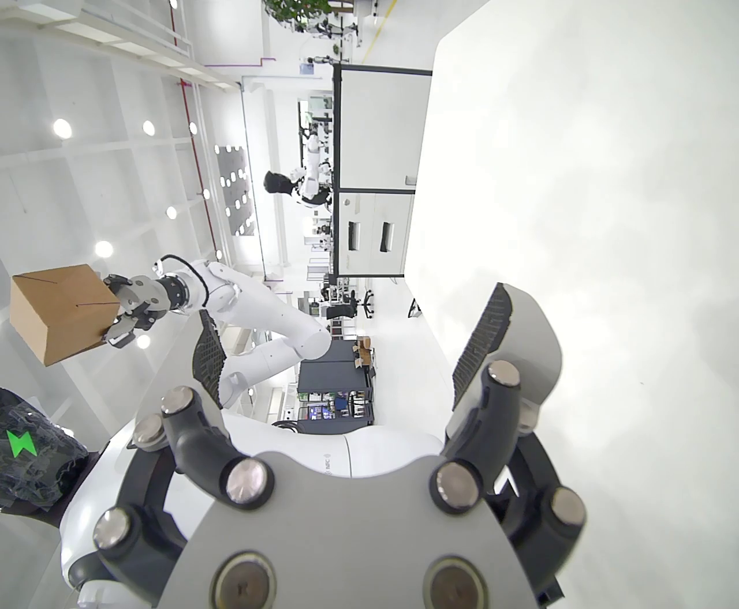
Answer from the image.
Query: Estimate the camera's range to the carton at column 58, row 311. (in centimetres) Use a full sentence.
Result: The distance from the camera to the carton at column 58, row 311 is 28.7 centimetres.
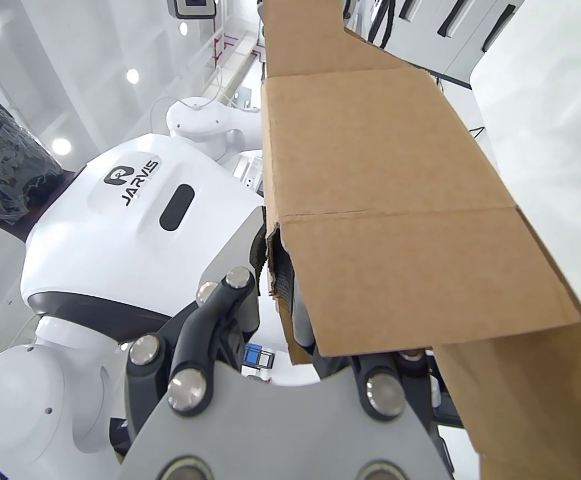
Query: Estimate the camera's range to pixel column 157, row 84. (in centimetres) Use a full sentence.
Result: The distance from the camera to pixel column 157, row 84 is 428.2 centimetres.
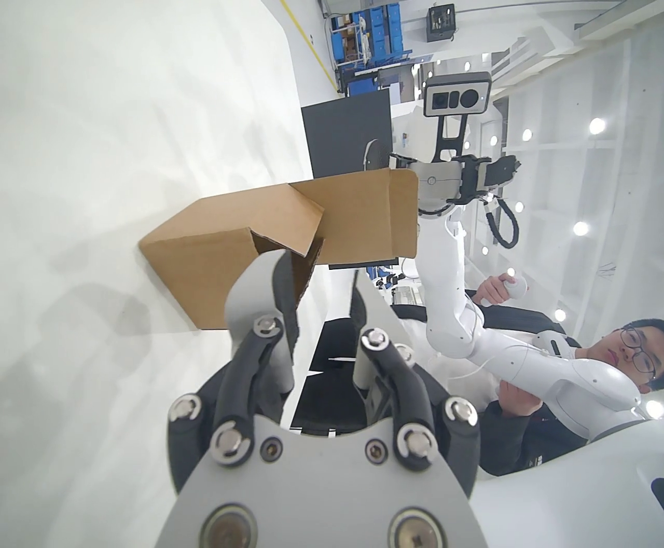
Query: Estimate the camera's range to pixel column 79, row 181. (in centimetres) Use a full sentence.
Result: The distance from the camera to pixel column 79, row 181 is 12.4 centimetres.
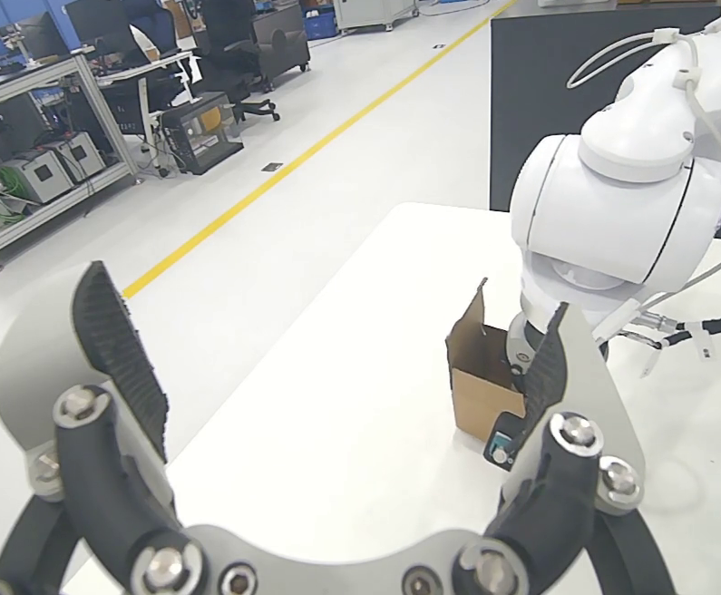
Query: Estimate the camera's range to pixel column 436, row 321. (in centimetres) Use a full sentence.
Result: The distance from the camera to pixel column 436, row 321 is 65.4 centimetres.
